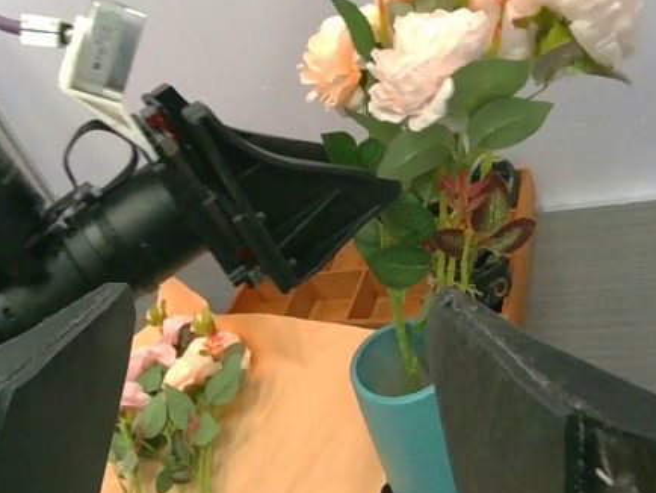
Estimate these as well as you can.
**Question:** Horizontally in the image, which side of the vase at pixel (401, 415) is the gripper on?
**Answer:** Left

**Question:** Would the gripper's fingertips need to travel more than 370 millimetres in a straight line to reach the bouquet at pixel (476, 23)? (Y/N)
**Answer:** N

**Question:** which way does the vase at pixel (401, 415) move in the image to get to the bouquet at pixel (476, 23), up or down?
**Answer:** Up

